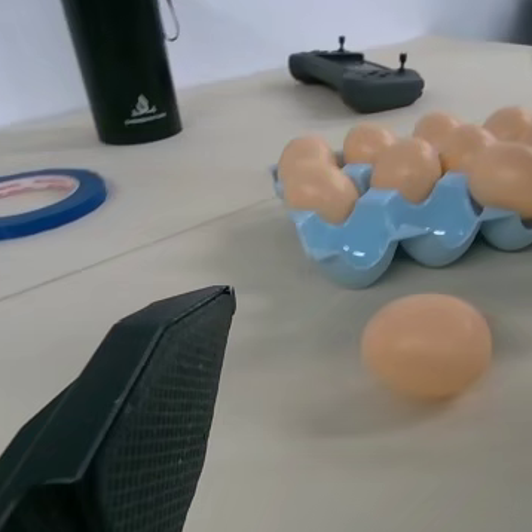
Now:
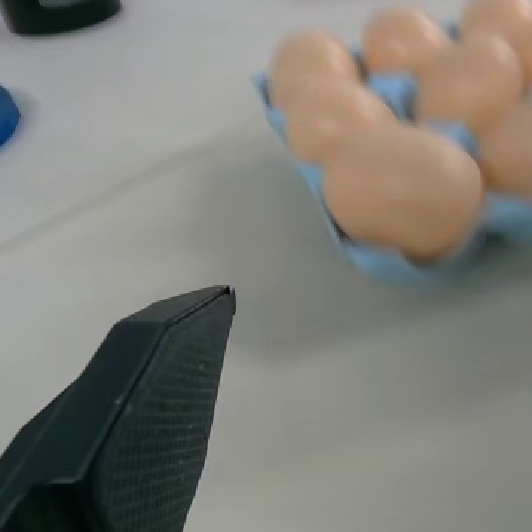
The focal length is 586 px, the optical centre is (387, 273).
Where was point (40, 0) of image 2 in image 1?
[127, 121]
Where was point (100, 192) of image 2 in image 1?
[160, 236]
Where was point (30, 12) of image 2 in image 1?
[117, 129]
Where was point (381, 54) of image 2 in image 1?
[354, 153]
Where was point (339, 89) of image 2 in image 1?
[321, 169]
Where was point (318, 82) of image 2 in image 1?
[309, 165]
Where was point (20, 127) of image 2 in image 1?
[107, 199]
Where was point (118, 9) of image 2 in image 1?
[180, 129]
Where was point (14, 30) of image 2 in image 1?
[103, 140]
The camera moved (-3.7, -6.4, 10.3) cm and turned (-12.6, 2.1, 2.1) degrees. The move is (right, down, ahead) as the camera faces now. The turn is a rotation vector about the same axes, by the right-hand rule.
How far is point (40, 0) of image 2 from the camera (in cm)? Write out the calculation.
Same point in image 1: (127, 121)
Lens distortion: too large to triangulate
Estimated depth ≈ 41.3 cm
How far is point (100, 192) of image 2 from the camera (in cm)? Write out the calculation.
Same point in image 1: (160, 236)
Lens distortion: small
Without the rotation = (160, 236) rotated by (12.6, -2.1, -2.1) degrees = (122, 110)
Parallax in y = 110 − 192 = -82 px
Pixels from centre = 110 − 273 = -163 px
Depth = (focal length × move down − pixels from centre × move ahead) ÷ parallax = (586 × (-6.4) − (-163) × 10.3) ÷ (-82) = (-3750.4 − (-1678.9)) ÷ (-82) = -2071.5 ÷ (-82) = 25.3 cm
